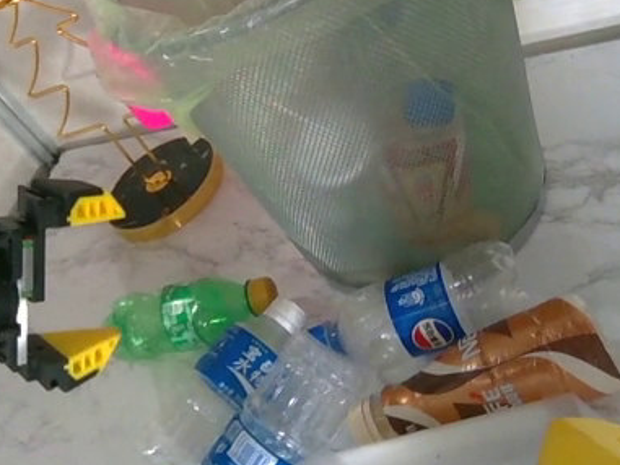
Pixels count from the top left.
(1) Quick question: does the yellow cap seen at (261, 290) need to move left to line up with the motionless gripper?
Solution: yes
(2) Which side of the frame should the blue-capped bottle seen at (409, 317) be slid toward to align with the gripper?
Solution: left
